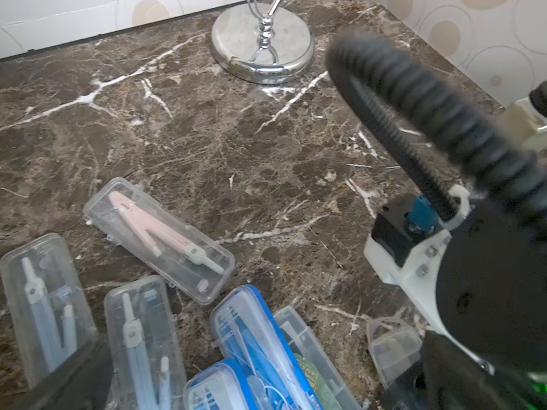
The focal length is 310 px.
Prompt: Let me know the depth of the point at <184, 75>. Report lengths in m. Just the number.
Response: 0.380

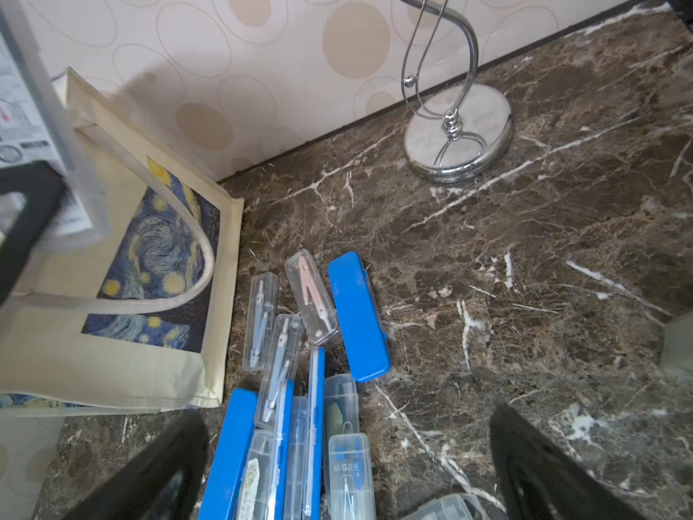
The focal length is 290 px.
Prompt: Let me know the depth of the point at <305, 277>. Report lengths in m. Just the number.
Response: 0.435

